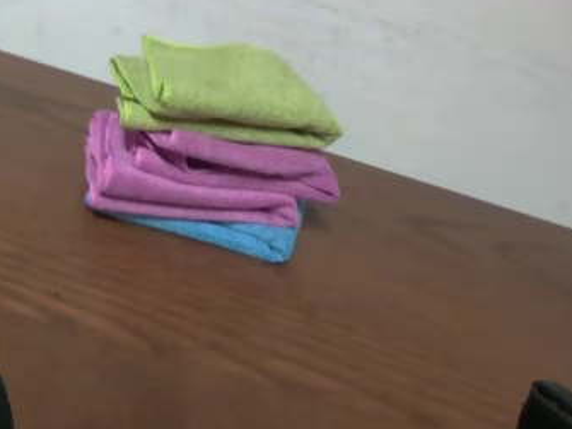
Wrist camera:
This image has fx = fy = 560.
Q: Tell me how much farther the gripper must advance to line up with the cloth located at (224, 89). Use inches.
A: Around 12.4in
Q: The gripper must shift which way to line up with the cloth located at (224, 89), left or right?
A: Left
